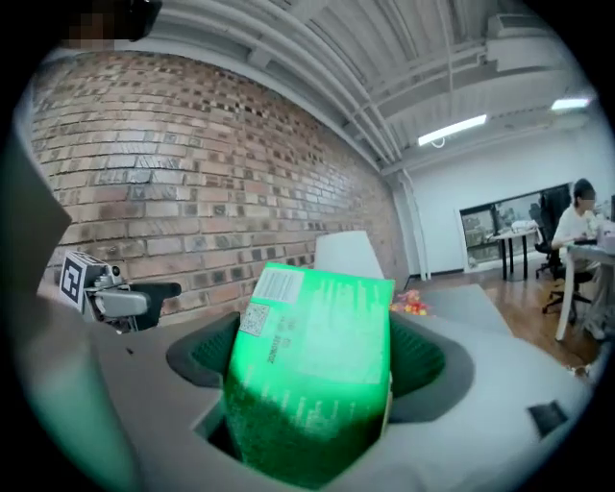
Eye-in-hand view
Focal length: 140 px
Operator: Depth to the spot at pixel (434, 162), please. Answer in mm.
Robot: Around 2389 millimeters.
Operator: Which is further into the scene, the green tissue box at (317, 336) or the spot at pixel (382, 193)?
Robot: The more distant is the spot at pixel (382, 193).
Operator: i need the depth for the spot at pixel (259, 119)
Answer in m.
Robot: 0.704 meters.
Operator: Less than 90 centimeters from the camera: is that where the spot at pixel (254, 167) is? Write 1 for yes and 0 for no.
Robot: 1
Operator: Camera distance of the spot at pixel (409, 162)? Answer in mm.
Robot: The depth is 2344 millimeters.
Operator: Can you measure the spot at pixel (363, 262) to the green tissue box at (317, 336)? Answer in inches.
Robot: roughly 11.6 inches
